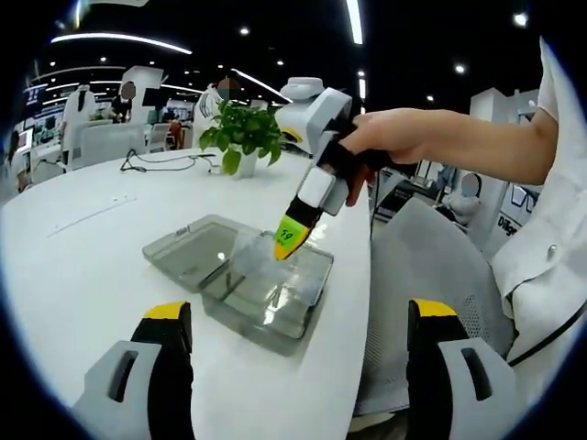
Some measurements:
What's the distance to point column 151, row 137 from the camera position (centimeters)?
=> Point column 151, row 137 sits about 202.2 cm away.
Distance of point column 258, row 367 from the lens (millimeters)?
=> About 148 mm.
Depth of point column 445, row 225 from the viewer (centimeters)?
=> About 28.0 cm.
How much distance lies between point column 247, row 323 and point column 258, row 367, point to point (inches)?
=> approx 2.0 in
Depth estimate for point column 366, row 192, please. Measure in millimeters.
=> Point column 366, row 192 sits about 1041 mm away.
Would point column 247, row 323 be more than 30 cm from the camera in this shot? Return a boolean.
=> False
